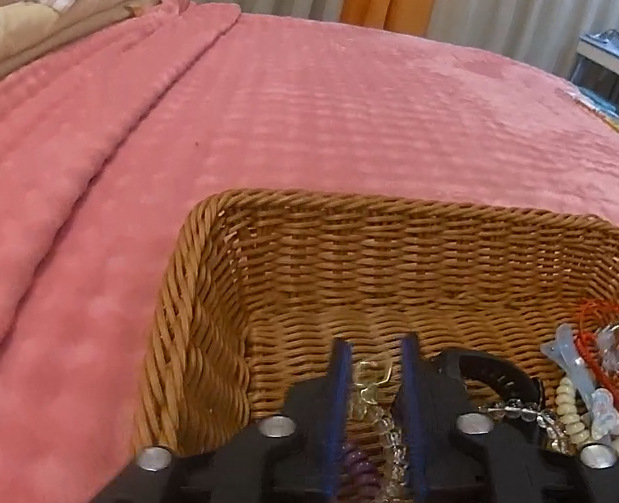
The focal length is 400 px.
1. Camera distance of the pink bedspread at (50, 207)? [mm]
242 mm
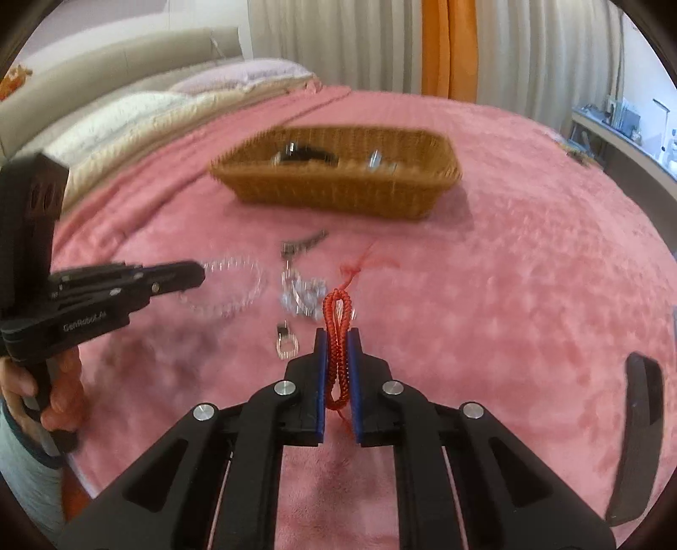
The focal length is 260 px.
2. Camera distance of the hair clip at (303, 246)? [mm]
240 mm
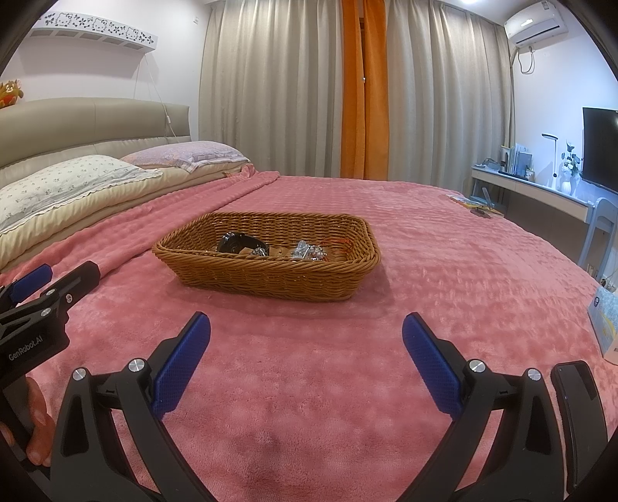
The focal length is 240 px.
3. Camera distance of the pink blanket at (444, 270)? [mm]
332 mm
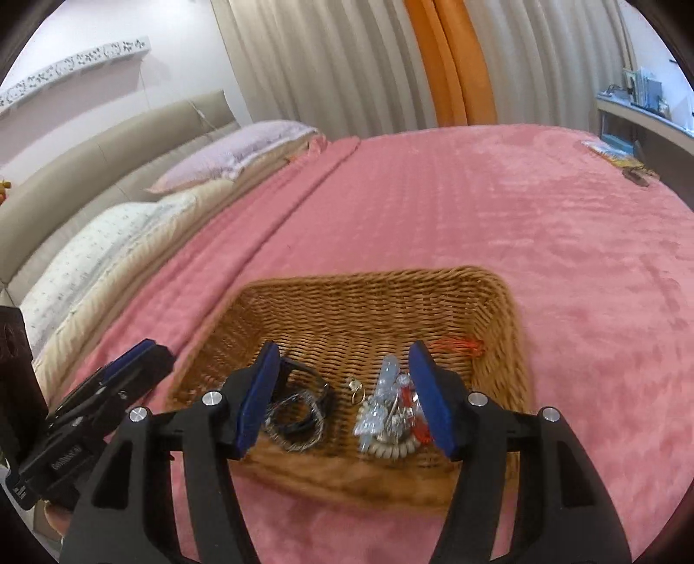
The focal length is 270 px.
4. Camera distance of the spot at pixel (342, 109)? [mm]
1597 mm
